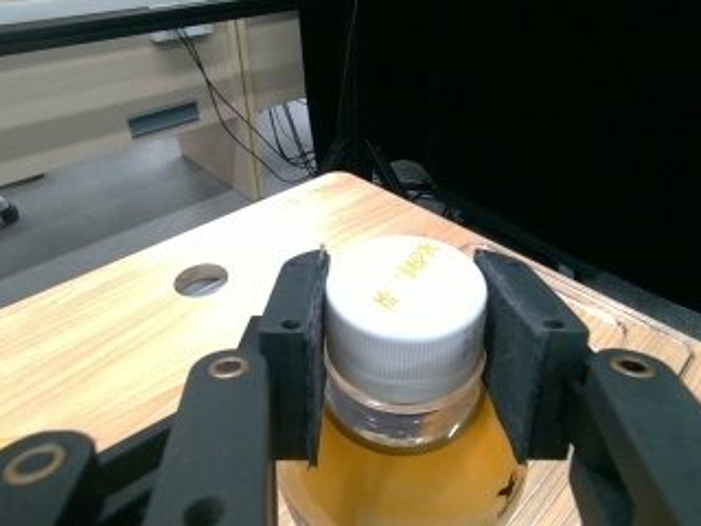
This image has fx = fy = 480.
**Question:** depth check: the surface at x=660, y=75 vs the surface at x=36, y=121, which is farther
Use a full sentence.
**Answer:** Comparing how far the surface at x=660, y=75 and the surface at x=36, y=121 are from the camera, the farther is the surface at x=36, y=121.

**Question:** farther from camera: the surface at x=697, y=288 or the surface at x=134, y=207? Use a full sentence.
**Answer:** Of the surface at x=697, y=288 and the surface at x=134, y=207, the camera is farther from the surface at x=134, y=207.

**Question:** How far is the surface at x=139, y=38 from where the picture was taken? Answer in cm. Use a full sentence.
**Answer:** From the viewpoint of this photo, the surface at x=139, y=38 is 126.4 cm away.

